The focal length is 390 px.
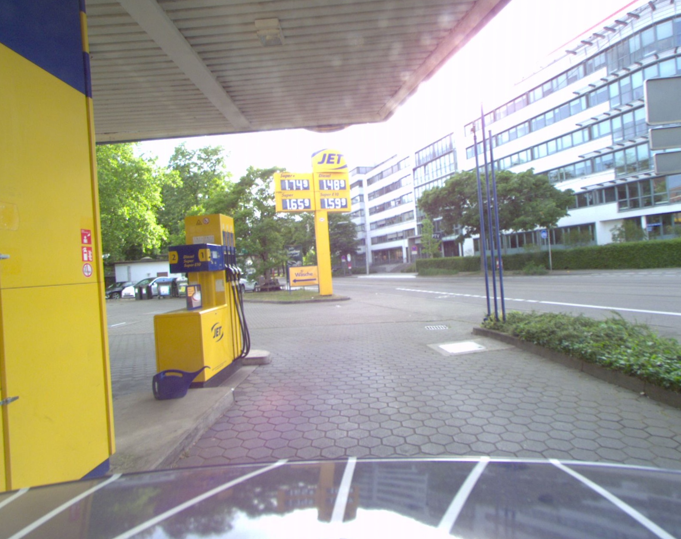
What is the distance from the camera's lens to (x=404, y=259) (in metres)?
70.7

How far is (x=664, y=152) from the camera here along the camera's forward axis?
19.9ft

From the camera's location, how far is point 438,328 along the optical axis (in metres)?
10.4

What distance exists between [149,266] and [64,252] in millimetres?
37952

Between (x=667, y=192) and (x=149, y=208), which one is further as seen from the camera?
(x=149, y=208)

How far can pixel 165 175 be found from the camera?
4129 centimetres

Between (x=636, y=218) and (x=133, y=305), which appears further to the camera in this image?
(x=636, y=218)

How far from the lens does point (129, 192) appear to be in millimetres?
38582

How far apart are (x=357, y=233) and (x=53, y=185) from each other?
67291 mm

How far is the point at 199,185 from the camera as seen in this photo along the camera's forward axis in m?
59.6

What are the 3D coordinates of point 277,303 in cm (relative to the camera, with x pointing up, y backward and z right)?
(-164, -1950, -304)

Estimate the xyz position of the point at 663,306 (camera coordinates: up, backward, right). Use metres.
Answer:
(-1.10, -11.23, 9.54)

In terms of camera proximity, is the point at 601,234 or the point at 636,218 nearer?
the point at 636,218

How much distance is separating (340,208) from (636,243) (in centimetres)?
2051

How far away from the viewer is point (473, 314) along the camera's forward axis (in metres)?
12.9

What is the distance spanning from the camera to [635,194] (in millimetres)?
37822

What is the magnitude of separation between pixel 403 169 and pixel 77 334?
69773mm

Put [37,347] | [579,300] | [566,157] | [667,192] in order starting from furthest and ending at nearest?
[566,157] → [667,192] → [579,300] → [37,347]

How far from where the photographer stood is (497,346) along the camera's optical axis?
24.0ft

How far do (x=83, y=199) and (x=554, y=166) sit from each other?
4576cm

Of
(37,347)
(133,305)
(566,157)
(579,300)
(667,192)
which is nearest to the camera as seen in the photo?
(37,347)

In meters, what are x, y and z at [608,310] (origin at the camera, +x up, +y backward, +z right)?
(-1.23, -11.56, 8.10)

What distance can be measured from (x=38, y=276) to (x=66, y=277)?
0.21 m
